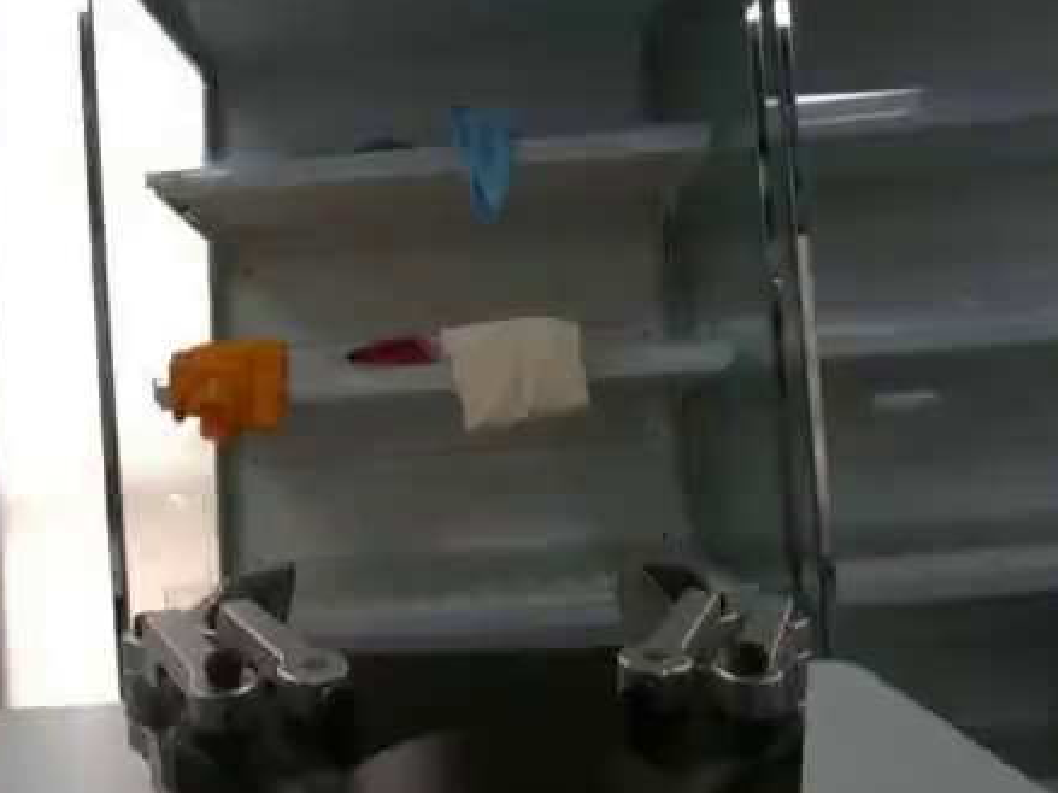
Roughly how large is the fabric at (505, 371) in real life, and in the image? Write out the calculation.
True span ~ 19.0 cm
Edges: (455, 380), (581, 359)
Apparent span = sqrt((581 - 455)**2 + (380 - 359)**2) = 128 px
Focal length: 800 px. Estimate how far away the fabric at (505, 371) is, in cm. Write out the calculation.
Distance = focal length * true span / apparent span = 800 * 19.0 / 128 = 118.8 cm
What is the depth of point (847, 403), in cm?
149.7
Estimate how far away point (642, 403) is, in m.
1.535
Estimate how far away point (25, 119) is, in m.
1.891
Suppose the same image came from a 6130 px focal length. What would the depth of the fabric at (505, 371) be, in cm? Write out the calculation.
Distance = focal length * true span / apparent span = 6130 * 19.0 / 128 = 909.9 cm
